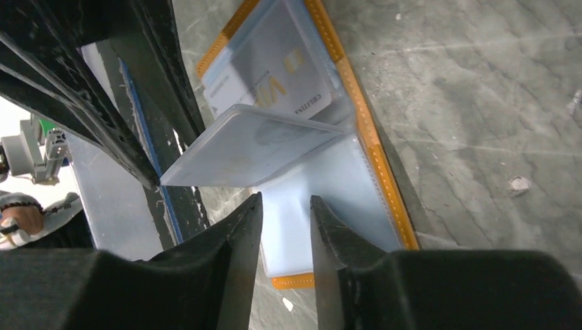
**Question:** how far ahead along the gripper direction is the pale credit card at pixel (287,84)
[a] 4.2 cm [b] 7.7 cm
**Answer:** [a]

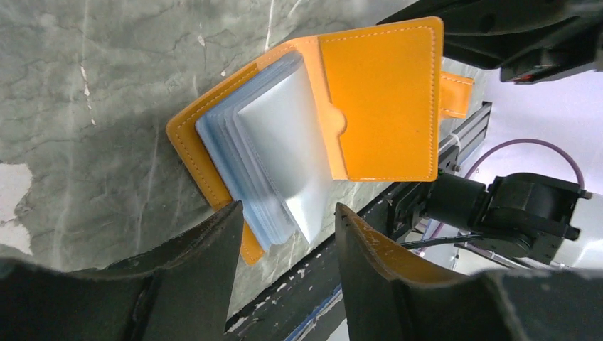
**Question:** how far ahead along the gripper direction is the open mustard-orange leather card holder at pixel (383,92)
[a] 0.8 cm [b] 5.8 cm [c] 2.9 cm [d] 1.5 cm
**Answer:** [b]

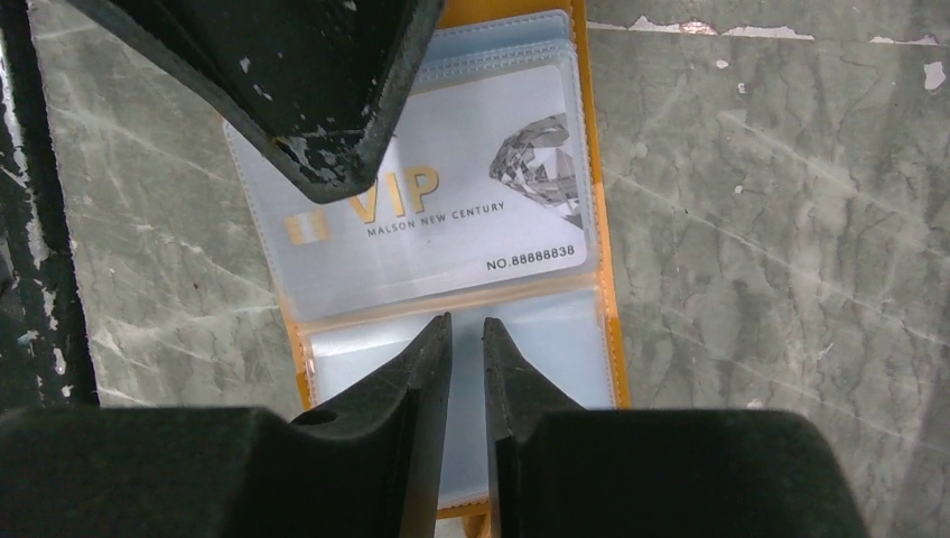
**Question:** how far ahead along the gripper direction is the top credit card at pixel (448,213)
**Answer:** 1.6 cm

